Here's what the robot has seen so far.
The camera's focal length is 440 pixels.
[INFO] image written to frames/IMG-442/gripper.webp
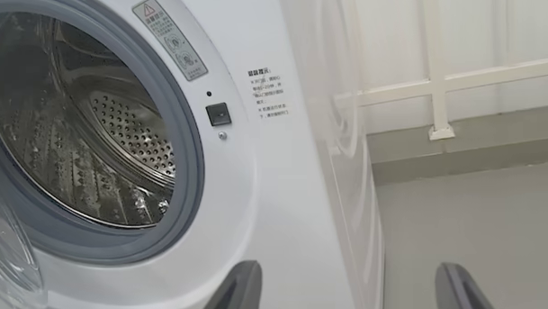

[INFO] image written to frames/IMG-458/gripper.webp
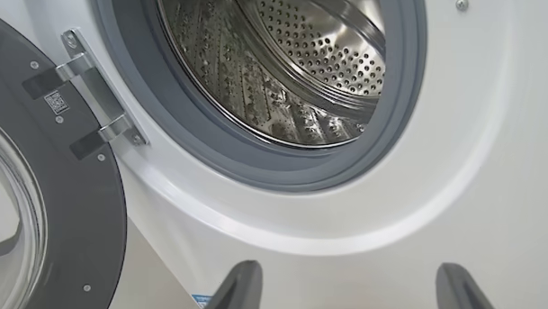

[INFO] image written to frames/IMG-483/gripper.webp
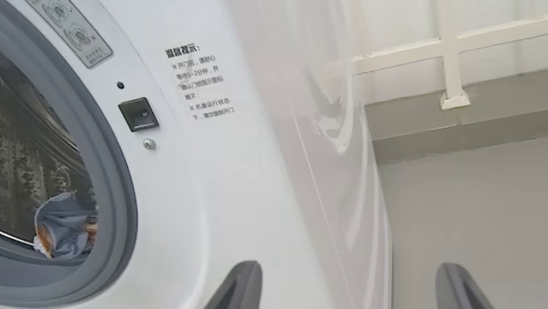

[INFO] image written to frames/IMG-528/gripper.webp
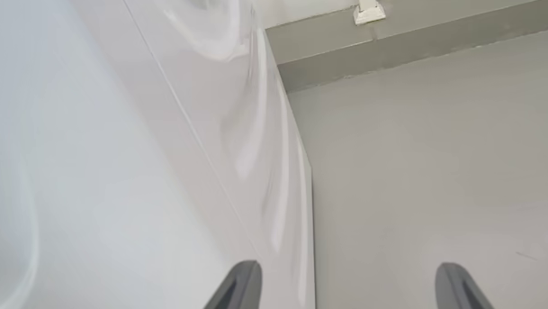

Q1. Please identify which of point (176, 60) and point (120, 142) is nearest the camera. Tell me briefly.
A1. Point (120, 142), it seems.

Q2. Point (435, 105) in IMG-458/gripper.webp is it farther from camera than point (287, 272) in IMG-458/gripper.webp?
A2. no

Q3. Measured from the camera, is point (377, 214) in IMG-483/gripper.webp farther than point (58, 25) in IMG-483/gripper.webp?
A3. yes

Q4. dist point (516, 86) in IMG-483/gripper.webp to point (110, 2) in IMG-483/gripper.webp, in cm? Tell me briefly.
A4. ~116.9 centimetres

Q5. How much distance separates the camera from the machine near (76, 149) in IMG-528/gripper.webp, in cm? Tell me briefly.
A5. Roughly 26.8 centimetres.

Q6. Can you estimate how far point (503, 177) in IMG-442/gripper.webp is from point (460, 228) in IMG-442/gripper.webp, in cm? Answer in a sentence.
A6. I'd say 28.2 centimetres.

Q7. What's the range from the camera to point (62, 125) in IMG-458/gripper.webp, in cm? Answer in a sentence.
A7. I'd estimate 52.4 centimetres.

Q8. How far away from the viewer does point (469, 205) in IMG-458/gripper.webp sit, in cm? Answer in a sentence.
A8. It's 38.8 centimetres away.

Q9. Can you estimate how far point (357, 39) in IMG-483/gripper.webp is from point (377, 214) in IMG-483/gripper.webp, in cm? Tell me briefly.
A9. Approximately 67.0 centimetres.

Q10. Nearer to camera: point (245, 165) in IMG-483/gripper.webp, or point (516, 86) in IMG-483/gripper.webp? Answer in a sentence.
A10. Point (245, 165) in IMG-483/gripper.webp is nearer.

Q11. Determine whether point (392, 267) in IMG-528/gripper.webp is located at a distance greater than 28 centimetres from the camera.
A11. yes

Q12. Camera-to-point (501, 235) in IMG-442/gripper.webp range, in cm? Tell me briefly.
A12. Somewhere near 91.8 centimetres.

